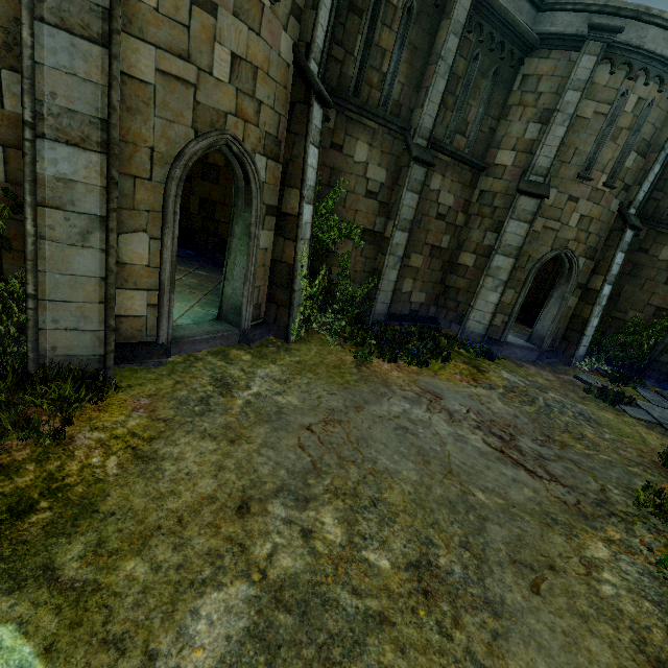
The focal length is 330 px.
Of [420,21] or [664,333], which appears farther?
[664,333]

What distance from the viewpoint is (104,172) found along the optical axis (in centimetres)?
438

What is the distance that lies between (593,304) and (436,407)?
9516mm

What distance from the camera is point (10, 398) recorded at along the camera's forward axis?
4027 millimetres

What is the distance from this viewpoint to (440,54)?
8.89 metres

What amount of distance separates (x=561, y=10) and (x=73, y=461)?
51.6 ft

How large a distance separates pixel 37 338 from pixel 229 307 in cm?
355

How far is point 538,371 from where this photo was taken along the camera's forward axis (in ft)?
39.2

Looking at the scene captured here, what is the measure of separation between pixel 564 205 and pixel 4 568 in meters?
14.9

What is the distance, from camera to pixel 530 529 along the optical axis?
4.40 m

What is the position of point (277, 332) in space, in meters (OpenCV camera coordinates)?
(-1.42, -0.04, 8.34)

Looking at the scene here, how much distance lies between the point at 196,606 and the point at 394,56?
457 inches

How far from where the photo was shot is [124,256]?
536 centimetres

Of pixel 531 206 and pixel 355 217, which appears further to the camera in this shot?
pixel 531 206

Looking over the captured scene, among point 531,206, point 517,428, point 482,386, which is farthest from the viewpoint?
point 531,206

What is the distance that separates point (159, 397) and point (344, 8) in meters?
9.43

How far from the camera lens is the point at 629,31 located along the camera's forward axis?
31.1ft

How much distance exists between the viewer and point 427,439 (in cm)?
582

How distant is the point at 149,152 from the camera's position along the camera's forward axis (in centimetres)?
507

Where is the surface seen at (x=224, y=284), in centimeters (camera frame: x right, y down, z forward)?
(-246, -112, 754)

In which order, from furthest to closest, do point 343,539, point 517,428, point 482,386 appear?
point 482,386 → point 517,428 → point 343,539

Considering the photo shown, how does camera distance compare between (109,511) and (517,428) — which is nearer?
(109,511)

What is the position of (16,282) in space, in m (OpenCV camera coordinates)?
(-4.47, -0.73, 4.70)
